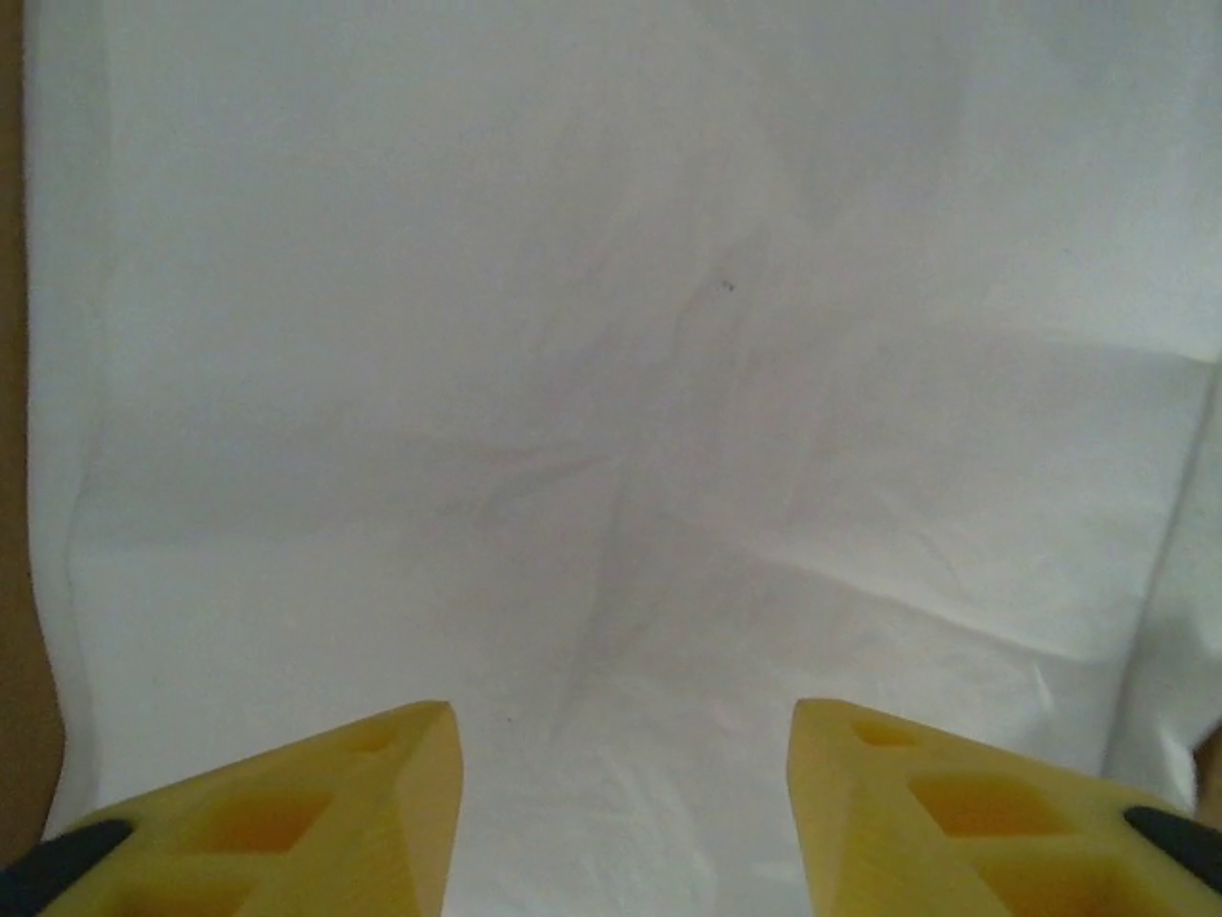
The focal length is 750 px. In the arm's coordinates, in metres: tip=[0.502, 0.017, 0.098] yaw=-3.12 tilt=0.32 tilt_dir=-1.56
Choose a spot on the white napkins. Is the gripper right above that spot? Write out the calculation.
White napkins: at (631, 383)
Where the gripper would land: (622, 611)
Error right in the image ≈ 0.002 m
Error up in the image ≈ 0.043 m
Image right, in the arm's axes = (cos(yaw), sin(yaw)) = (cos(-3.12), sin(-3.12)) = (-1.000, -0.022)
Image up, in the arm's axes = (-sin(yaw), cos(yaw)) = (0.022, -1.000)
Move = error right · image right + error up · image up = 0.002 · (-1.000, -0.022) + 0.043 · (0.022, -1.000) = (-0.001, -0.043) m
Goal = tip + move = (0.502, 0.017) + (-0.001, -0.043) = (0.501, -0.026) m
Length of the move = √((-0.001)² + (-0.043)²) = 0.043 m
Lined up (within 0.02 m)? 0.043 ≥ 0.02, so no
